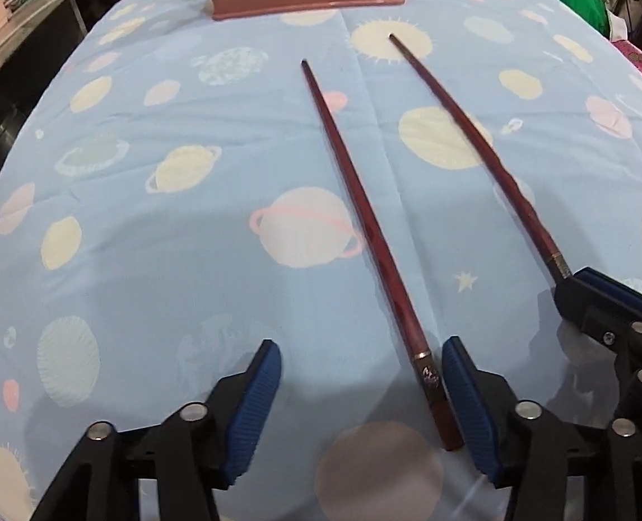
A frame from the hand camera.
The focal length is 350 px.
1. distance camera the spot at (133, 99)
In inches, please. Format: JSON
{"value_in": 8.3}
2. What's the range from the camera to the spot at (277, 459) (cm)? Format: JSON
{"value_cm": 11.3}
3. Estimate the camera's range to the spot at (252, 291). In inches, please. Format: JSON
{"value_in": 5.6}
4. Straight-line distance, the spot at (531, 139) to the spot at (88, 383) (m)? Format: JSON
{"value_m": 0.273}
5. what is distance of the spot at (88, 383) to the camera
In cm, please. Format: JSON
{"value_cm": 12.8}
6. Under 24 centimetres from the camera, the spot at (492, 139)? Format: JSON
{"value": true}
